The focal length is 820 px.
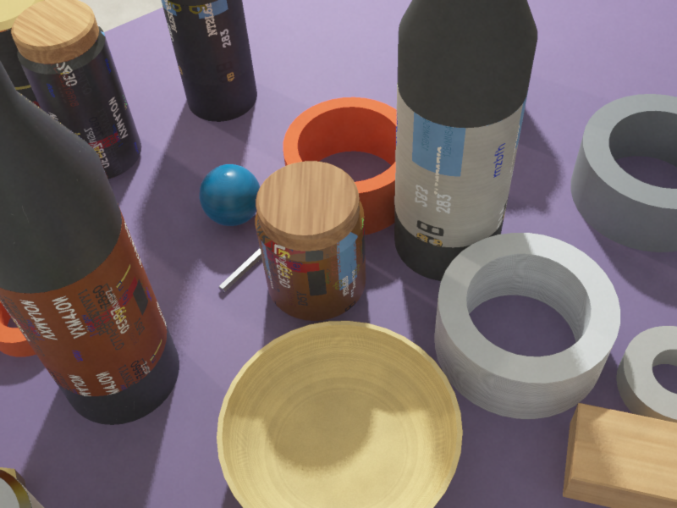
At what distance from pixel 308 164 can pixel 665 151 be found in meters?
0.29

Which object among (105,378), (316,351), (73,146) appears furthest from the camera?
(316,351)

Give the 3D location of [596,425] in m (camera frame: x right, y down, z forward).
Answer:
(0.149, 0.099, 0.473)

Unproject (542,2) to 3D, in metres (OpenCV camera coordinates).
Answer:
(0.189, -0.233, 0.756)

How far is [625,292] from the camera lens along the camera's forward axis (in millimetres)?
562

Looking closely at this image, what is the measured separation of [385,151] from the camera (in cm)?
63.8

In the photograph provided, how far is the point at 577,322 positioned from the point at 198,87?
0.34 metres

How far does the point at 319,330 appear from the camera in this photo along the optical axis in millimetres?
515

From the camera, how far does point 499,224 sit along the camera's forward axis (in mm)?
550

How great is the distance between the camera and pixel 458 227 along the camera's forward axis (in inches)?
20.67

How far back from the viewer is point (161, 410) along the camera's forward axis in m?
0.52

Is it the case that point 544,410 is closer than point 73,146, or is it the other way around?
point 73,146

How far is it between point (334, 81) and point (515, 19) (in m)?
0.30

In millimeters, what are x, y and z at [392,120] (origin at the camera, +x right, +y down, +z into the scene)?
(40, -99, 604)

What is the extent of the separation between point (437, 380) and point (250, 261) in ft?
0.56

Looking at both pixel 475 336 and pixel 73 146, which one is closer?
pixel 73 146

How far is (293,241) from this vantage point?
0.49m

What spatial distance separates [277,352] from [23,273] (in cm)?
17.5

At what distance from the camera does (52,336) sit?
43.2cm

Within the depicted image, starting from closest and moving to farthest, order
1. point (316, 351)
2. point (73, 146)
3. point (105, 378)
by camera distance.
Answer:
point (73, 146) < point (105, 378) < point (316, 351)

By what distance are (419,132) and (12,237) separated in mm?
229

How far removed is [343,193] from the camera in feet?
1.65
